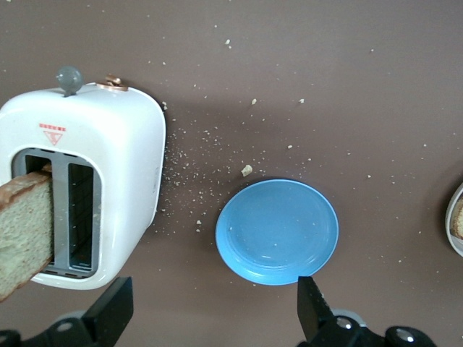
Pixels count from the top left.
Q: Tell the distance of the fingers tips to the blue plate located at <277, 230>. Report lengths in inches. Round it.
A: 13 inches.
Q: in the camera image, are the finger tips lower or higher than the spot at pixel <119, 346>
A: Higher.
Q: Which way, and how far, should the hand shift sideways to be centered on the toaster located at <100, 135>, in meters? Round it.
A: Left by 0.11 meters.
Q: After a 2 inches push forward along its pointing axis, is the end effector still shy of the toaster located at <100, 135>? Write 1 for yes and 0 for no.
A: 1
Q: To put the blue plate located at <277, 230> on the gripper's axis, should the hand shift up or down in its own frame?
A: Down.
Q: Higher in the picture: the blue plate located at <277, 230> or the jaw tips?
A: The blue plate located at <277, 230>.
